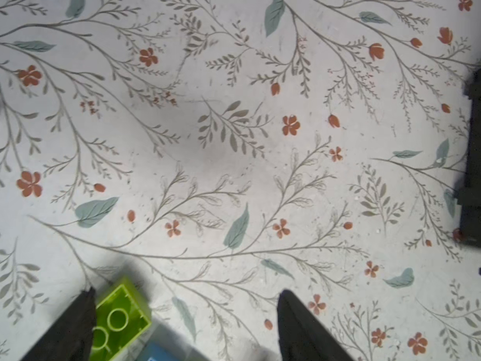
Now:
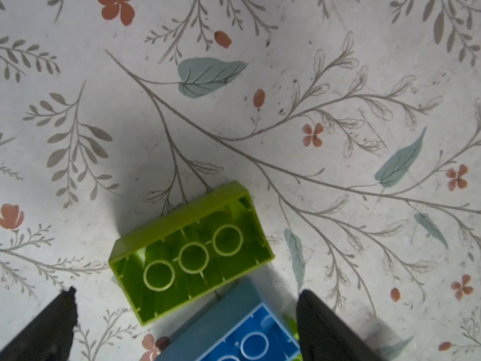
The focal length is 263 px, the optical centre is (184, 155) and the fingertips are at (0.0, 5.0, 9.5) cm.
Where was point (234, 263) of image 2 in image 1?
[127, 334]
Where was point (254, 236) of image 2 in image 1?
[135, 312]
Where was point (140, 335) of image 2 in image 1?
out of view
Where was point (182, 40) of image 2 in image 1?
[74, 195]
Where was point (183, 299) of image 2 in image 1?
out of view
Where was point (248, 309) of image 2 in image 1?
out of view
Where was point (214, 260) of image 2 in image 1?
[113, 335]
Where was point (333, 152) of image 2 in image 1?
[190, 235]
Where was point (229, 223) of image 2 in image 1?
[116, 307]
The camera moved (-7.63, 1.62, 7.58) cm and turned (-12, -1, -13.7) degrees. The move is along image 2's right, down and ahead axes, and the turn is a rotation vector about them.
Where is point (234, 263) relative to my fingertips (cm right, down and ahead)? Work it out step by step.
Match in image 1: (127, 334)
Lens distortion: small
Without the rotation = (127, 334) rotated by (12, 1, 13.7) degrees = (107, 247)
Shift in x = 107 − 234 = -127 px
Pixels from centre = 107 − 184 = -77 px
Depth = (focal length × move right − pixels from centre × move ahead) ÷ shift = (263 × (-7.63) − (-77) × 7.58) ÷ (-127) = (-2006.69 − (-583.66)) ÷ (-127) = -1423.03 ÷ (-127) = 11.2 cm
Right of the camera ≈ 2.2 cm
Down from the camera ≈ 4.3 cm
Offset = (right, down, depth) − fingertips = (2.2, 4.3, 11.2) − (0.0, 5.0, 9.5) = (2.2, -0.7, 1.7) cm
Between the fingers? no
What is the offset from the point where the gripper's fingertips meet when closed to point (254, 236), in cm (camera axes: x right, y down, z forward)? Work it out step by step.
Match in image 1: (135, 312)
Lens distortion: small
Without the rotation = (135, 312) rotated by (12, 1, 13.7) degrees = (118, 231)
Shift in x = 118 − 254 = -136 px
Pixels from centre = 118 − 184 = -66 px
Depth = (focal length × move right − pixels from centre × move ahead) ÷ shift = (263 × (-7.63) − (-66) × 7.58) ÷ (-136) = (-2006.69 − (-500.28)) ÷ (-136) = -1506.41 ÷ (-136) = 11.1 cm
Right of the camera ≈ 3.0 cm
Down from the camera ≈ 3.2 cm
Offset = (right, down, depth) − fingertips = (3.0, 3.2, 11.1) − (0.0, 5.0, 9.5) = (3.0, -1.8, 1.6) cm
Between the fingers? no
